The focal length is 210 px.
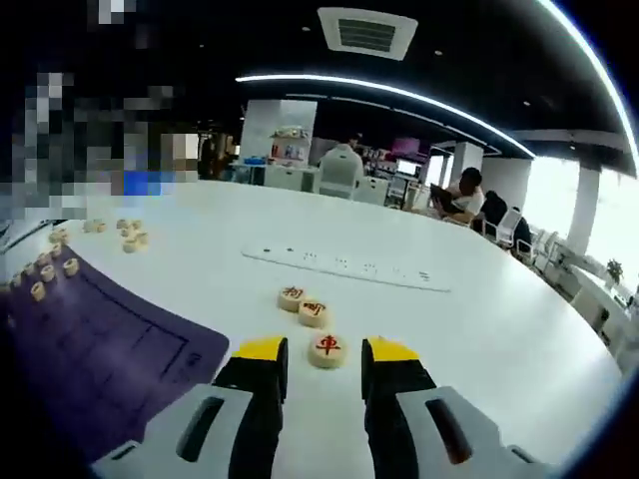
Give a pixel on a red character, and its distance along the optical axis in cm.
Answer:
[327, 349], 13.4 cm

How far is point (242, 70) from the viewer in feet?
8.812

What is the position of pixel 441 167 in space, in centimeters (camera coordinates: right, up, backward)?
(338.4, 212.6, -511.0)

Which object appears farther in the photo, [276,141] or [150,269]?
[276,141]

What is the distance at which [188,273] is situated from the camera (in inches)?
7.80

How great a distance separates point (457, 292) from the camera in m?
0.251

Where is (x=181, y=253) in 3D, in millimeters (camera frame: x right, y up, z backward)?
(-189, -17, -232)

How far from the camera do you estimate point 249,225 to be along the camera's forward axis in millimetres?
375

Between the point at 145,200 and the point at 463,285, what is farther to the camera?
the point at 145,200

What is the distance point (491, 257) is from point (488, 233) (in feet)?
8.985

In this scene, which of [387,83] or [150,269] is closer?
[150,269]

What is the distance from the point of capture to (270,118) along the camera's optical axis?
14.509 feet

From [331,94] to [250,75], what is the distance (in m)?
1.997

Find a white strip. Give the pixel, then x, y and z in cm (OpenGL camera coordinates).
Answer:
[344,267], at (2.8, -3.6, -27.7)

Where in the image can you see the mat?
(99, 349)

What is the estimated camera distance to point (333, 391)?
0.110 meters

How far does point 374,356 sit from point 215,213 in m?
0.435

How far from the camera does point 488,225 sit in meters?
2.371

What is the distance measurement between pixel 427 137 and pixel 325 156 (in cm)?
412.9

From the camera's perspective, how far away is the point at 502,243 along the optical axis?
2.218 metres
